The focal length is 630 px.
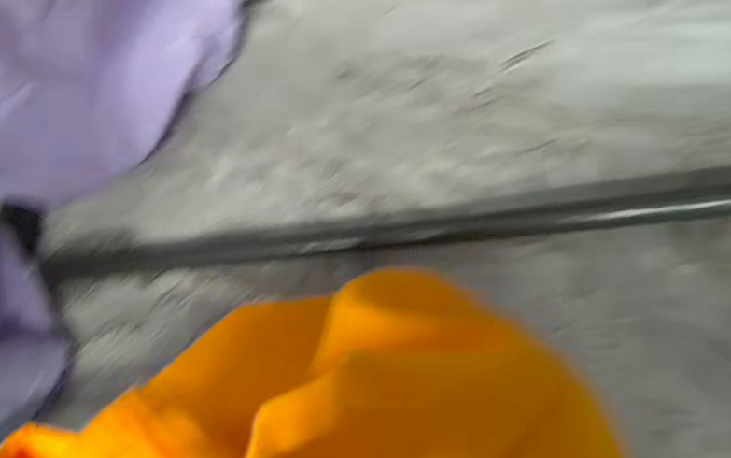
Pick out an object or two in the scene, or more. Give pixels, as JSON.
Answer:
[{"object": "orange shorts", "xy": [429, 457]}]

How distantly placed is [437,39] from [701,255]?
0.570 ft

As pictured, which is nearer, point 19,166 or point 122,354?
point 19,166

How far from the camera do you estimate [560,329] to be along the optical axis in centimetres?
31.1

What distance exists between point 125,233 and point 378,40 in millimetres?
205

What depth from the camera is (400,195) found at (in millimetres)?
357

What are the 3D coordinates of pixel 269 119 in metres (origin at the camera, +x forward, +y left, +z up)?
(0.404, 0.065, 0.068)

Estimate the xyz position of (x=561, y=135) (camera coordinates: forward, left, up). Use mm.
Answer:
(346, -95, 46)

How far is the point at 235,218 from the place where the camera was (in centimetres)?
38.2

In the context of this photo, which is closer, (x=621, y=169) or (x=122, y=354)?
(x=621, y=169)

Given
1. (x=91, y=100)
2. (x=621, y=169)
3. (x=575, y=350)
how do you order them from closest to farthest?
(x=575, y=350) < (x=621, y=169) < (x=91, y=100)

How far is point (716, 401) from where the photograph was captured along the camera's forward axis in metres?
0.287

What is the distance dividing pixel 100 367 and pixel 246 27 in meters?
0.242

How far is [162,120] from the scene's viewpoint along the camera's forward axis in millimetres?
397

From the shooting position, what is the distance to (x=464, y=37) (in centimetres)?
38.4

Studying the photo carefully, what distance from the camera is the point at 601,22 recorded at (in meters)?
0.364

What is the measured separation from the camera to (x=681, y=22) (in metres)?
0.351

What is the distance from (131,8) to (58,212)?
15.0 cm
